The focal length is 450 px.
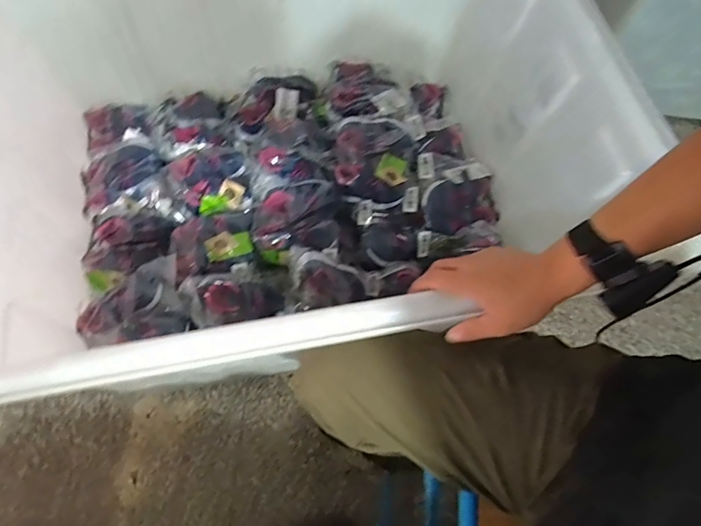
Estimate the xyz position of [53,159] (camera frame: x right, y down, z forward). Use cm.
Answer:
(-55.7, -19.4, 80.2)

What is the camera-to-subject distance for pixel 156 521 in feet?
3.12

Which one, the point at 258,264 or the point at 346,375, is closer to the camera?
the point at 346,375

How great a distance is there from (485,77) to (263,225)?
0.51m

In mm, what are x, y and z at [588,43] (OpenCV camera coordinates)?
(322, -300, 646)

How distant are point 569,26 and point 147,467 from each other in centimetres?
114.3

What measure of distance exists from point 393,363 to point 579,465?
7.92 inches

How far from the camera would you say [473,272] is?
0.50 metres

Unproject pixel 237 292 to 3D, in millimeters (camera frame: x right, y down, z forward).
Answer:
(-194, 50, 756)

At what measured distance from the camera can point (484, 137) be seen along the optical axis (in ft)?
3.10

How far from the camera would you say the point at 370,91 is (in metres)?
0.96

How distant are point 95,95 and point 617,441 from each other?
104.7 cm

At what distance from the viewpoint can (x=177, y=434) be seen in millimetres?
1012

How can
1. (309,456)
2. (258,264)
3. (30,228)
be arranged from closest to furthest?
(30,228) < (258,264) < (309,456)

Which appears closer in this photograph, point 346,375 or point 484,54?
point 346,375

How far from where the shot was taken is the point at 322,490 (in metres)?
1.01

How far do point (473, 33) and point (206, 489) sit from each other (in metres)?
1.12

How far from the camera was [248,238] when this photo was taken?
80.5 centimetres

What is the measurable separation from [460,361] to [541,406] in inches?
3.46

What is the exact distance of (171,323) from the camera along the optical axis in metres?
0.75

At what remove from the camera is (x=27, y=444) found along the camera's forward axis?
38.34 inches

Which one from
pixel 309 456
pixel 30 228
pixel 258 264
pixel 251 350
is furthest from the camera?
pixel 309 456
